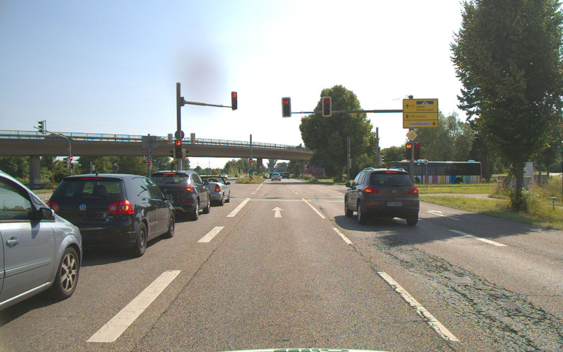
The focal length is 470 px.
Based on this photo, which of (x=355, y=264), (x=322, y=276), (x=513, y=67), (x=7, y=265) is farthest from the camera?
(x=513, y=67)

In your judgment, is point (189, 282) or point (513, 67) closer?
point (189, 282)

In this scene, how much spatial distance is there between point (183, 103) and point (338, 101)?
47.3m

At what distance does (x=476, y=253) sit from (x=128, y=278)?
648cm

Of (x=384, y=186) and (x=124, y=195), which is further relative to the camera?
(x=384, y=186)

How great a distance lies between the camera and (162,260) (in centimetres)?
823

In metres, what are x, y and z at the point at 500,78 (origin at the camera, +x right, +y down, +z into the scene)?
(8.63, -3.64, 19.03)

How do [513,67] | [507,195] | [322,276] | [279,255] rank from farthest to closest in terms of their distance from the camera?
[507,195], [513,67], [279,255], [322,276]

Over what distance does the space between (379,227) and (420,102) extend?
22.2m

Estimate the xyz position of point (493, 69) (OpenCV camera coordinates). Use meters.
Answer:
(8.27, -3.93, 18.87)

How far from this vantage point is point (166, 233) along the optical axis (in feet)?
36.2

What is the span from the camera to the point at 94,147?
76.7 m

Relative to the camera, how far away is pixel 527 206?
1998cm

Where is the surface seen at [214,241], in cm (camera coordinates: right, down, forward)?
(-159, 145, 1048)

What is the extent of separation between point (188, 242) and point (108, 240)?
8.09 ft

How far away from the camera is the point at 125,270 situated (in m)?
7.46

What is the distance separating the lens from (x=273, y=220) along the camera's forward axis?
15.1m

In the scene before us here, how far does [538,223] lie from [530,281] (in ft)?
30.9

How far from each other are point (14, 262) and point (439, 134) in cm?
7013

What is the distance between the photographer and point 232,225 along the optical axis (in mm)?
13787

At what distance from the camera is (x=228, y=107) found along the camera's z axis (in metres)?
32.4

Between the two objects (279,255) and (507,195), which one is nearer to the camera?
(279,255)

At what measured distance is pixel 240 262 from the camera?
26.4ft
